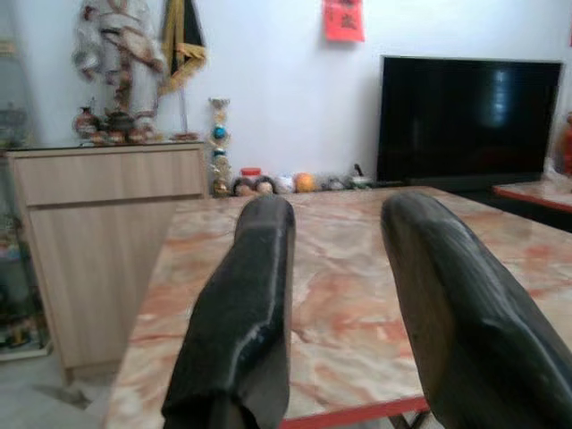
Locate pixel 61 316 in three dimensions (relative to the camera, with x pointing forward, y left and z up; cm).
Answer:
(121.9, 75.9, -36.8)

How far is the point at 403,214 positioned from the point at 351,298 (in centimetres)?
45.0

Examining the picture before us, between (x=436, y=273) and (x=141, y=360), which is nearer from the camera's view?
(x=436, y=273)

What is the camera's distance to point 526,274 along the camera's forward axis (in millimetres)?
578

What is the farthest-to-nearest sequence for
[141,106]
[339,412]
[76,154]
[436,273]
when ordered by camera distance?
[141,106] > [76,154] > [339,412] > [436,273]

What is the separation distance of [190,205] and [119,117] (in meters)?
0.430

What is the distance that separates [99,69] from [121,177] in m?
0.485

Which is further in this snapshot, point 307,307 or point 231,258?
point 307,307

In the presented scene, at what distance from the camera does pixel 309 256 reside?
66.2cm

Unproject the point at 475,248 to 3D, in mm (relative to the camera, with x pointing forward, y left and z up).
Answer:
(69, -36, -8)

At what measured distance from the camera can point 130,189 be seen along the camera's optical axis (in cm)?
114.8

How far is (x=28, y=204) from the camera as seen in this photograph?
3.594 ft

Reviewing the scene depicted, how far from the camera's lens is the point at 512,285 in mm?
63

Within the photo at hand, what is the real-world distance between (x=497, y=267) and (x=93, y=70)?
1.548 metres

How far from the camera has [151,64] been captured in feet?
4.497

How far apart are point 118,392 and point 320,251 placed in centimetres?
41.7

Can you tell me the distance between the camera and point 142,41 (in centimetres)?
134.6

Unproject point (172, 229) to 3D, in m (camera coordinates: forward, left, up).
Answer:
(0.837, 0.261, -0.048)

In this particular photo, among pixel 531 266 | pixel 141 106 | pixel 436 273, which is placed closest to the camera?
pixel 436 273

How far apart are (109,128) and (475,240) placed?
1.260 m

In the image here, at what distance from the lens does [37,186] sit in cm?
108.6

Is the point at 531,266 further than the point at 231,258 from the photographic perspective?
Yes

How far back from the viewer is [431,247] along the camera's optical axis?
7.2 centimetres
